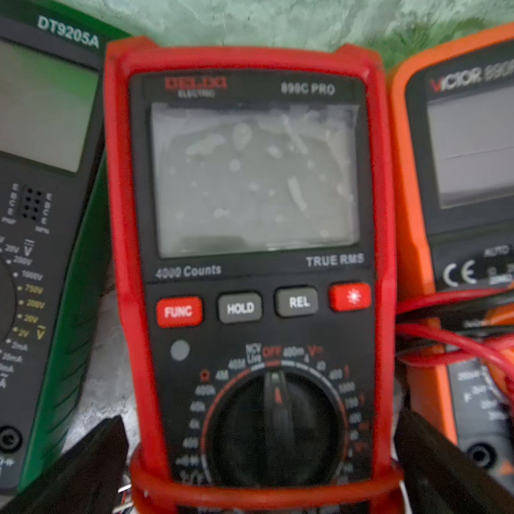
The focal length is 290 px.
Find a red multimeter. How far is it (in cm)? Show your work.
Position in the image: (249, 140)
Opposite edges: (116, 270), (394, 259)
Apparent size = √((394 − 116)² + (270 − 259)²) = 278 px
True size ≈ 7.1 cm
Distance = focal length × true size / apparent size = 290 × 7.1 / 278 = 7.4 cm
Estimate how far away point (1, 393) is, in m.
0.10
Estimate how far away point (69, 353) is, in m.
0.11
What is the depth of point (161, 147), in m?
0.07
